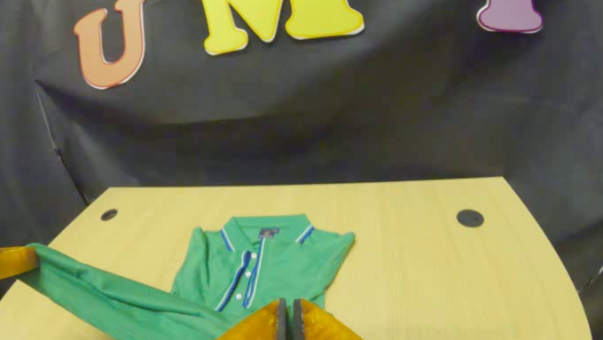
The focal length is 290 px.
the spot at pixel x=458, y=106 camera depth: 49 cm
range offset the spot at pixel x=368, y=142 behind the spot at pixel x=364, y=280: 22 cm
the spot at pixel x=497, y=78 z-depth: 43 cm
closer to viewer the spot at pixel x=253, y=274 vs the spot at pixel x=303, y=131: the spot at pixel x=253, y=274
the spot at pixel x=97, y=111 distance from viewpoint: 70 cm
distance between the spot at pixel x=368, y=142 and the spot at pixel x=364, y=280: 33 cm
